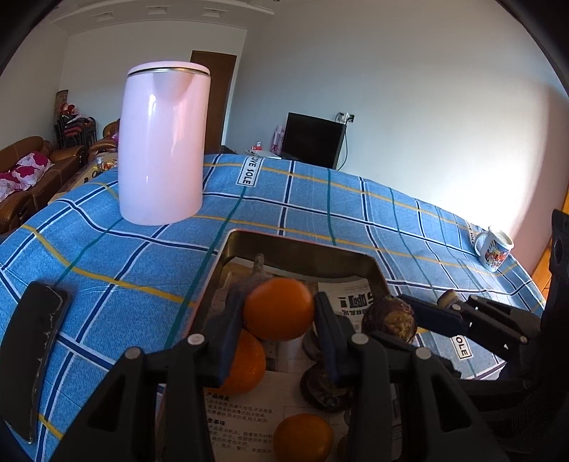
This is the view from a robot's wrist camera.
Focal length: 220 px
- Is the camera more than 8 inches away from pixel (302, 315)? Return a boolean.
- false
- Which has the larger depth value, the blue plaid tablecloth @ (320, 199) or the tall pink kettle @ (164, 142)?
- the blue plaid tablecloth
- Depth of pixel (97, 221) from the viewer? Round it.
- 23 centimeters
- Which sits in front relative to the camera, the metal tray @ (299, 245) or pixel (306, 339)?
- pixel (306, 339)
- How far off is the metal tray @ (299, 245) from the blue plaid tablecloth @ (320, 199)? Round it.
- 21 centimeters
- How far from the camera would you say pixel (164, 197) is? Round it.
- 25 centimeters
